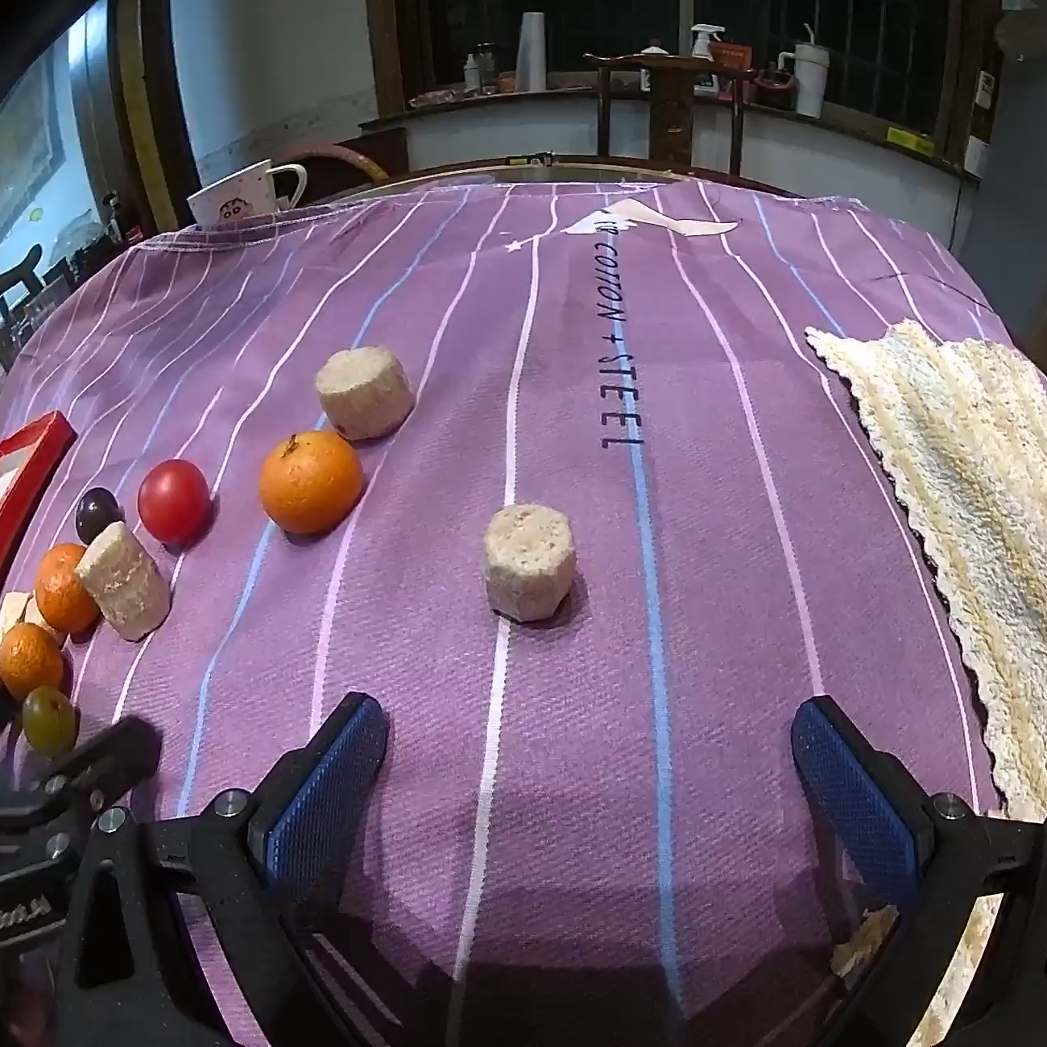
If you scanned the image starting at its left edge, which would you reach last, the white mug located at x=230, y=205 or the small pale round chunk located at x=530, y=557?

the small pale round chunk

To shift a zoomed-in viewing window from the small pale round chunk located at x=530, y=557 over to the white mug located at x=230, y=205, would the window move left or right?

left

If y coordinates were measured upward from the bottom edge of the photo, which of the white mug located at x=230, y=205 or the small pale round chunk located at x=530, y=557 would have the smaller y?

the small pale round chunk

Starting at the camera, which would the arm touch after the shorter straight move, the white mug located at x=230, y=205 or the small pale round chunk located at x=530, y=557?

the small pale round chunk

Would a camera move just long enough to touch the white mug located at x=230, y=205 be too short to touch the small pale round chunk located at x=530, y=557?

no

